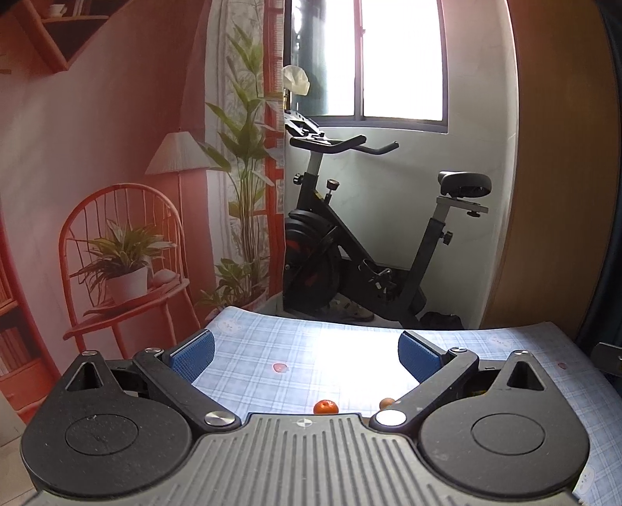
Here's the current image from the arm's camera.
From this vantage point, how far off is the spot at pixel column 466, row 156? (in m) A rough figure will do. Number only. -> 1.08
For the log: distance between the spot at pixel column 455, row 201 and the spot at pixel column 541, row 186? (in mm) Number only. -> 407
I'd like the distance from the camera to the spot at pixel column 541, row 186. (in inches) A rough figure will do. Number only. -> 20
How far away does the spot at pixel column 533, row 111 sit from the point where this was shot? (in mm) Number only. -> 469
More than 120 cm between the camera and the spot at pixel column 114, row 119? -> no
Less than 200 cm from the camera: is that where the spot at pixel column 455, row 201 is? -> yes
